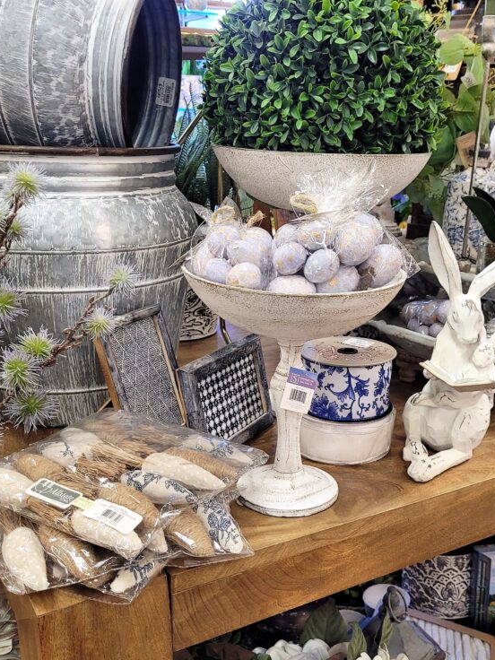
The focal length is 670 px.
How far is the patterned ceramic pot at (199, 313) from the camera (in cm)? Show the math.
Edges: (191, 288), (191, 341)
True size ~ 10.1 cm
Size in the image = 341 - 288 = 53 px
Depth = focal length * true size / size in the image = 670 * 10.1 / 53 = 127.7 cm
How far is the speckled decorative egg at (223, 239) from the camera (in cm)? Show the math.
Edges: (205, 238), (238, 237)
True size ~ 3.4 cm
Size in the image = sqrt((238 - 205)**2 + (238 - 237)**2) = 33 px
Depth = focal length * true size / size in the image = 670 * 3.4 / 33 = 69.0 cm
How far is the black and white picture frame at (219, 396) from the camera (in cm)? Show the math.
Edges: (225, 344), (245, 443)
True size ~ 13.9 cm
Size in the image = sqrt((245 - 225)**2 + (443 - 344)**2) = 101 px
Depth = focal length * true size / size in the image = 670 * 13.9 / 101 = 92.2 cm
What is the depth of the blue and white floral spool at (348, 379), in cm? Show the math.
Edges: (301, 356), (396, 356)
True size ~ 12.1 cm
Size in the image = 396 - 301 = 95 px
Depth = focal length * true size / size in the image = 670 * 12.1 / 95 = 85.3 cm
